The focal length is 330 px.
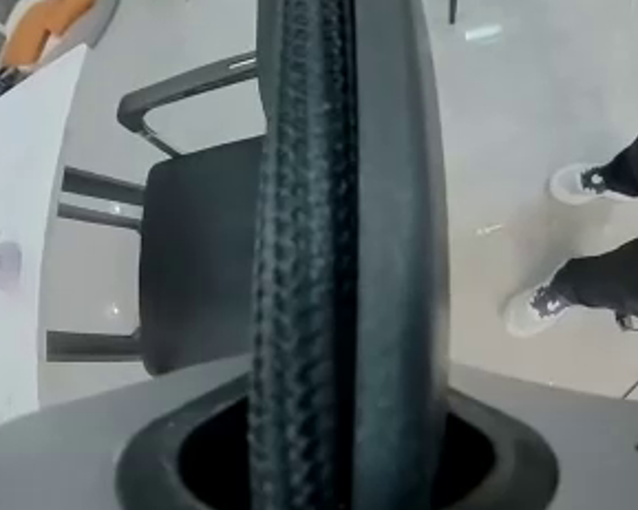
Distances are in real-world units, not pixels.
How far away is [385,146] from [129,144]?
1690 mm

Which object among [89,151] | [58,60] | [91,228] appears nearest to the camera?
[58,60]

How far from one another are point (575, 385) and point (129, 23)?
2699mm

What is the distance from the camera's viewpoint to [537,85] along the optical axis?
2.942 feet

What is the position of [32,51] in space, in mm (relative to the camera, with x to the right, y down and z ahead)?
(-1806, -1162, 1430)

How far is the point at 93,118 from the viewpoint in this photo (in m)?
1.517

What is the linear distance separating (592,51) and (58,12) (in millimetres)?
2779

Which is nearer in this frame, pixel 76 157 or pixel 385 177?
pixel 385 177

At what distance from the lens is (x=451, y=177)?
96.2cm

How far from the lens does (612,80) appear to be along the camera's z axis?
2.683 feet

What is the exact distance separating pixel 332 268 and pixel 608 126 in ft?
4.147

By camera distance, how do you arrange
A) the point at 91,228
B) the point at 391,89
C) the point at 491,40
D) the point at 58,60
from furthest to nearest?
the point at 91,228, the point at 491,40, the point at 58,60, the point at 391,89

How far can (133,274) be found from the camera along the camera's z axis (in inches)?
48.22

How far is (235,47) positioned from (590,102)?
4.730 ft

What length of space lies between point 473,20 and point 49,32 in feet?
7.726

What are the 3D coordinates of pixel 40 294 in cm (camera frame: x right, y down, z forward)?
(-37.5, 6.9, 38.5)

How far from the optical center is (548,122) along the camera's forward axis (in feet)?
2.896

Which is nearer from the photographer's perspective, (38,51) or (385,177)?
(385,177)

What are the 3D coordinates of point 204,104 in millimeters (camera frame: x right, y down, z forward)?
(-492, -621, 1269)

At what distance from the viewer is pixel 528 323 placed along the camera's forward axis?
2.737 ft

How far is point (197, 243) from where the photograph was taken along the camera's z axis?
26.18 inches

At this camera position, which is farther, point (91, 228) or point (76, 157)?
point (76, 157)

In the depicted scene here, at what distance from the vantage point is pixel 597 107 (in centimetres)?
83.5
